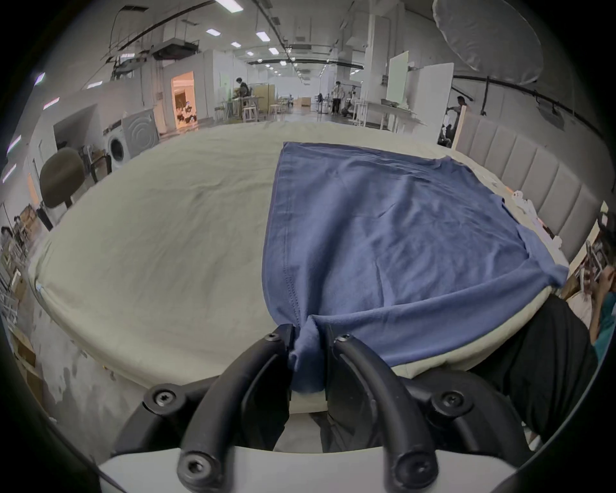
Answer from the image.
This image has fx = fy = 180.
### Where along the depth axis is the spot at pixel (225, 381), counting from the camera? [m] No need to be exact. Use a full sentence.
Looking through the camera, the spot at pixel (225, 381) is about 0.05 m away.

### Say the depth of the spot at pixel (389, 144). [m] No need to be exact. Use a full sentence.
The depth of the spot at pixel (389, 144) is 0.55 m.

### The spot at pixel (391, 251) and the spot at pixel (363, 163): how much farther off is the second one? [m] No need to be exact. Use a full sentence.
The extra depth of the spot at pixel (363, 163) over the spot at pixel (391, 251) is 0.15 m.

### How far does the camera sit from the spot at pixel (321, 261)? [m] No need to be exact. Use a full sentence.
The spot at pixel (321, 261) sits 0.15 m from the camera.

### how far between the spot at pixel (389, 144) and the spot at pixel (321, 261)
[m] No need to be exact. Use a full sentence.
A string stretched from the spot at pixel (389, 144) to the spot at pixel (321, 261) would measure 0.62 m.

